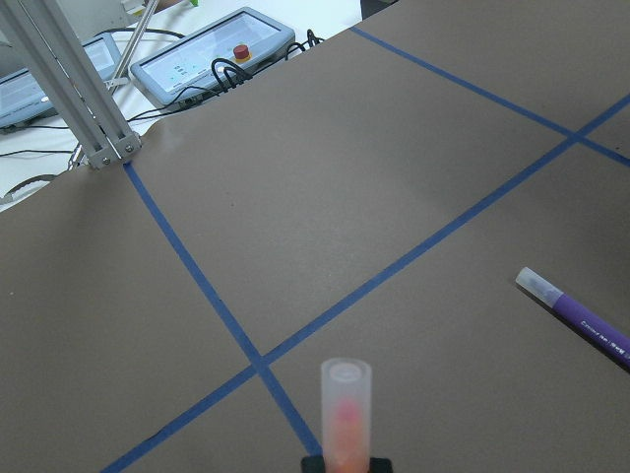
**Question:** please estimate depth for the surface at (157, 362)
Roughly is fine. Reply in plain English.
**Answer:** 40 cm or so.

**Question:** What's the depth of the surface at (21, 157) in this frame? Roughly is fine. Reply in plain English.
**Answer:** That's 85 cm.

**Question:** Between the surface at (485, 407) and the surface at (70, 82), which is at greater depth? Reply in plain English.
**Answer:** The surface at (70, 82), I'd say.

